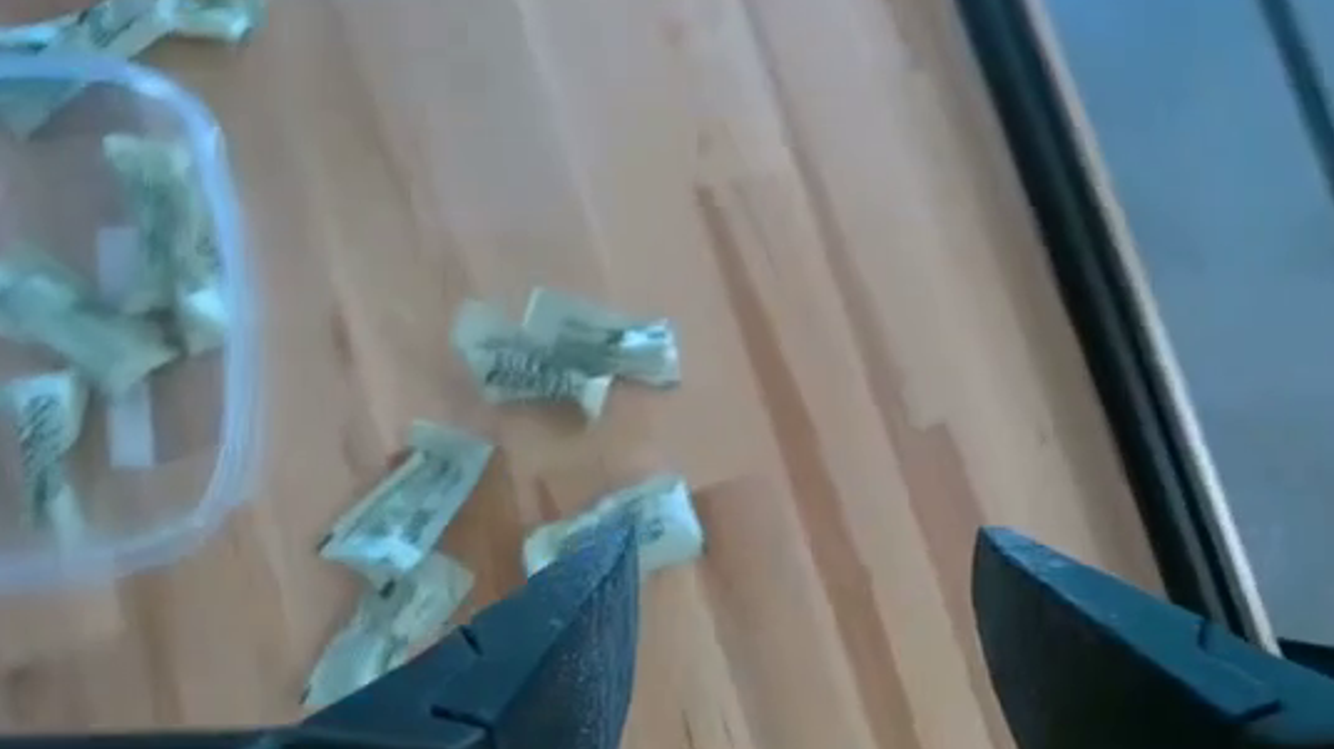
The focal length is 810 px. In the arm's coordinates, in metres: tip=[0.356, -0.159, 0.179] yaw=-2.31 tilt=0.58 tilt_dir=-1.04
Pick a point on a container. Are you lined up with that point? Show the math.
Container: at (21, 190)
Where the gripper would land: (668, 567)
Gap right in the picture ≈ -0.215 m
Gap up in the picture ≈ 0.120 m
Picture right, in the arm's axes = (cos(yaw), sin(yaw)) = (cos(-2.31), sin(-2.31)) = (-0.674, -0.739)
Picture up, in the arm's axes = (-sin(yaw), cos(yaw)) = (0.739, -0.674)
Move = gap right × picture right + gap up × picture up = -0.215 × (-0.674, -0.739) + 0.120 × (0.739, -0.674) = (0.234, 0.078) m
Goal = tip + move = (0.356, -0.159) + (0.234, 0.078) = (0.590, -0.081) m
Length of the move = √(0.234² + 0.078²) = 0.247 m
Lined up (within 0.02 m)? 0.247 ≥ 0.02, so no
